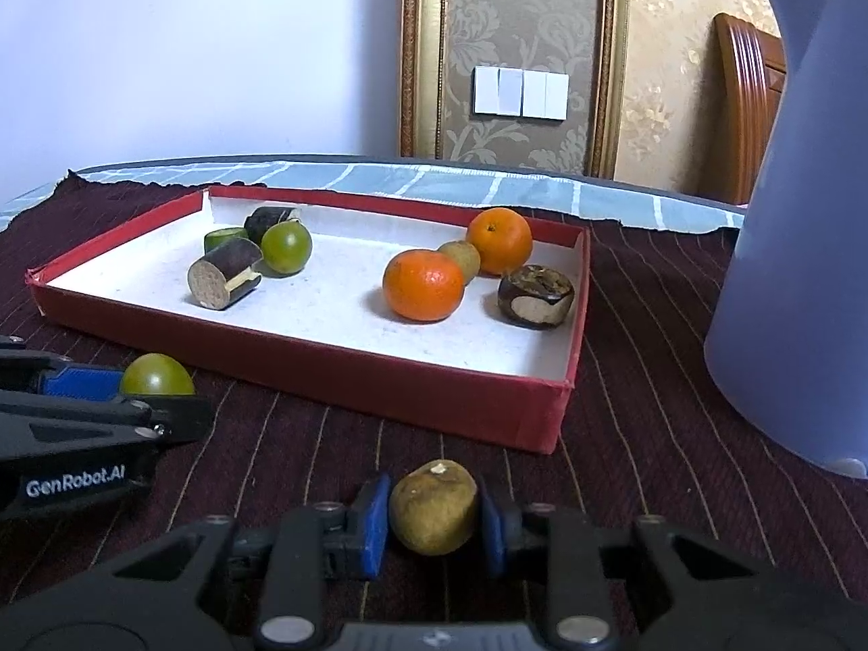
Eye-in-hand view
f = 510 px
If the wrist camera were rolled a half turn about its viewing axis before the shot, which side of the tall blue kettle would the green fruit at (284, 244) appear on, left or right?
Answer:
right
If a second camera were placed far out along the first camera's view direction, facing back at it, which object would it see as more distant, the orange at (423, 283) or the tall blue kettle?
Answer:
the tall blue kettle
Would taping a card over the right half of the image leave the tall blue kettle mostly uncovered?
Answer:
no
